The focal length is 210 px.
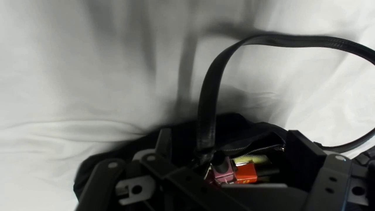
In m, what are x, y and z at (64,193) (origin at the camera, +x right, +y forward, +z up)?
(-0.170, 0.294, -0.119)

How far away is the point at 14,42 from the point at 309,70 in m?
0.311

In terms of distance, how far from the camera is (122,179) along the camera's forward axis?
105 millimetres

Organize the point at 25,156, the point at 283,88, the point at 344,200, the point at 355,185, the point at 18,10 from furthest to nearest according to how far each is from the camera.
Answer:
1. the point at 283,88
2. the point at 25,156
3. the point at 18,10
4. the point at 355,185
5. the point at 344,200

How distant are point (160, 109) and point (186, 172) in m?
0.159

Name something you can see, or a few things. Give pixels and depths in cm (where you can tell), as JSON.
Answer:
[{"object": "pink bottle", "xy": [225, 174], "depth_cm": 26.7}, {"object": "orange bottle", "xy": [246, 172]}, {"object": "black strap", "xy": [209, 93]}]

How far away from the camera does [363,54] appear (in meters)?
0.279

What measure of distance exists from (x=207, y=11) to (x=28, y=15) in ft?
0.445

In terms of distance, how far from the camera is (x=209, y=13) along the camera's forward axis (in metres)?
0.189

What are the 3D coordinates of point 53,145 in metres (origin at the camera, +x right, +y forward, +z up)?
(-0.146, 0.232, -0.041)

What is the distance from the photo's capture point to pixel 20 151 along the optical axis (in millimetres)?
223

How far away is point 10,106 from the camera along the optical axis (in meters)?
0.190

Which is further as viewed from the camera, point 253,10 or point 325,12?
point 325,12

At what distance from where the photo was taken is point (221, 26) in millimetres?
201

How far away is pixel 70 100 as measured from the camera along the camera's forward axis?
0.205 m

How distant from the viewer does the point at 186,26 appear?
0.191 metres

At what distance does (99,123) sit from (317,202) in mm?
213

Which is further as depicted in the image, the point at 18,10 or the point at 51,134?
the point at 51,134
